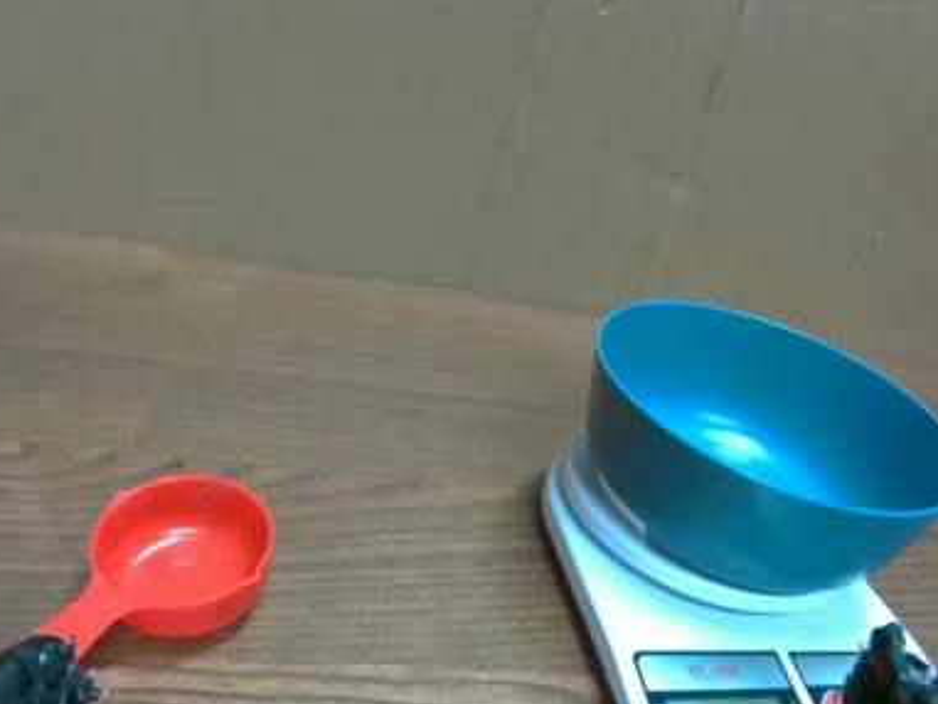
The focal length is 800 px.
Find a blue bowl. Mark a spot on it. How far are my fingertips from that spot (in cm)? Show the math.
Where the fingertips would meet: at (468, 684), depth ~ 9.5 cm
Blue bowl: at (781, 464), depth ~ 42.4 cm
Forward = object depth - fingertip depth = 42.4 - 9.5 = 32.9 cm
Right of the fingertips ~ 16.2 cm
Down from the fingertips ~ 0.0 cm
Total distance = sqrt(forward**2 + right**2 + down**2) = sqrt(32.9**2 + 16.2**2 + 0.0**2) = 36.7 cm
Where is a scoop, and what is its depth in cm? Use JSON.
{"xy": [185, 532], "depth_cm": 31.5}
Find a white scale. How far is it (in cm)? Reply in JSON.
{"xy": [727, 658], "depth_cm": 32.0}
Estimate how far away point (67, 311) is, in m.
0.463
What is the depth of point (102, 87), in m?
0.514
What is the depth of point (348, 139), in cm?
55.9
